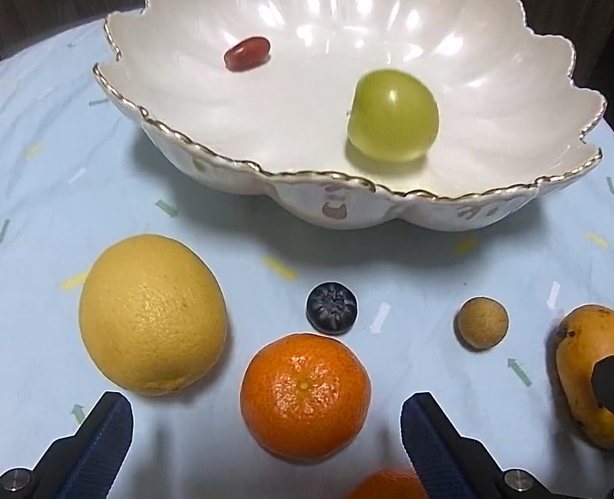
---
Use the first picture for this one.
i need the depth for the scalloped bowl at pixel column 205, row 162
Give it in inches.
5.5

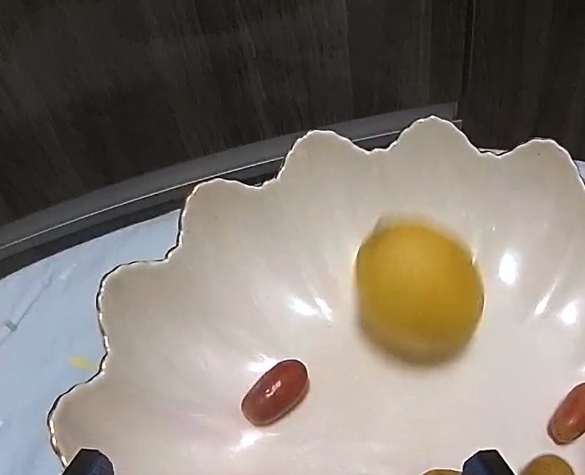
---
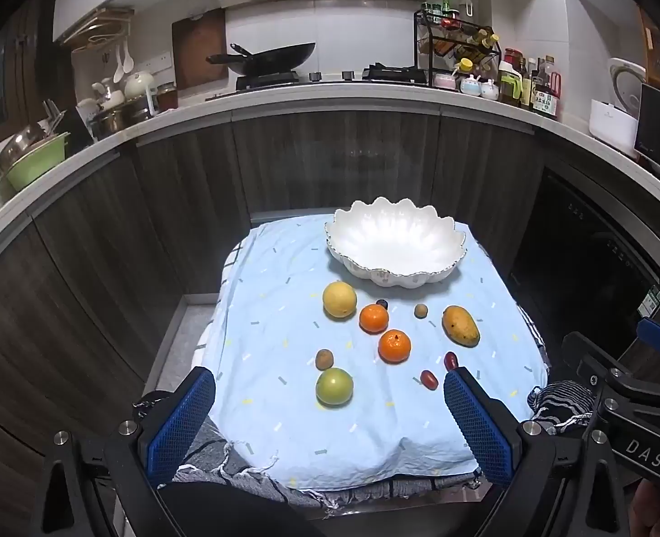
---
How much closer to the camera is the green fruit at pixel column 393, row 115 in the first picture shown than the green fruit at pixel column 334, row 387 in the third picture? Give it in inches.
5.4

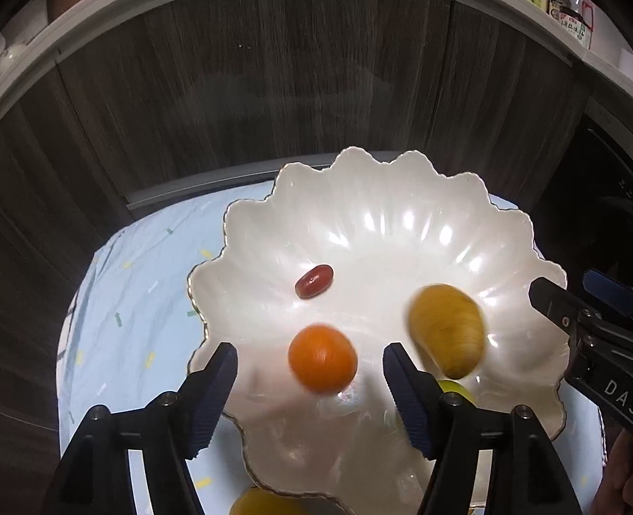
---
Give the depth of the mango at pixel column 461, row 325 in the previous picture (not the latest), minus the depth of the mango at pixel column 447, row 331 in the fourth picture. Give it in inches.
9.3

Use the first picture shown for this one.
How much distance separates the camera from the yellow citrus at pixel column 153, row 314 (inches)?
4.8

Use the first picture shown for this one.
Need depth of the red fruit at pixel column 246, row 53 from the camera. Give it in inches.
9.7

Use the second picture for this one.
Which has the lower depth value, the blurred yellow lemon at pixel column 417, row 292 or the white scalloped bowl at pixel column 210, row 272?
blurred yellow lemon

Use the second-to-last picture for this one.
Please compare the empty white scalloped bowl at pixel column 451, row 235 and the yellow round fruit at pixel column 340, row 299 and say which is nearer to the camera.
yellow round fruit

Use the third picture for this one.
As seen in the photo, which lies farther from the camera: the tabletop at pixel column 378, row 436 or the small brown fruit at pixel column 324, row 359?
small brown fruit

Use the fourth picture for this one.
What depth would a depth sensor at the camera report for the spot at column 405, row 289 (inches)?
8.5

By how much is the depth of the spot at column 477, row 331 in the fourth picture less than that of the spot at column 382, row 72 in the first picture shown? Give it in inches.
1.5

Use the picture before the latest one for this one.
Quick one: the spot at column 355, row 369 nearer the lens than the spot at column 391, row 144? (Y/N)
Y.

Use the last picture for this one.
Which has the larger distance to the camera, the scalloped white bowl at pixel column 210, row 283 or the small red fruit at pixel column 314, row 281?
small red fruit

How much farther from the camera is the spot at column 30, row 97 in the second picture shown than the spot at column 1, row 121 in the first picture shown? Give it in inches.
5.1

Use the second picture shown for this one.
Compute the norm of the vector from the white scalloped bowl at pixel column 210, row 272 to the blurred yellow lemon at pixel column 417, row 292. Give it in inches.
3.7

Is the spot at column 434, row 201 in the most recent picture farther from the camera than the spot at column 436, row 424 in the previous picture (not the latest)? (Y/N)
N.

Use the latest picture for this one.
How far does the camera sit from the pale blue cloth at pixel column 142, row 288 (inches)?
8.7

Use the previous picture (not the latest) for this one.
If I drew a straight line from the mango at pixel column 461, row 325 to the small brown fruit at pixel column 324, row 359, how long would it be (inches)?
8.5

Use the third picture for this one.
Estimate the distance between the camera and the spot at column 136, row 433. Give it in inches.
2.3

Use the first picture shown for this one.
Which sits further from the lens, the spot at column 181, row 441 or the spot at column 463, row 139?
spot at column 463, row 139

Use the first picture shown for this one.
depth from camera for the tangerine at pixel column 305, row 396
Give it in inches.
4.9

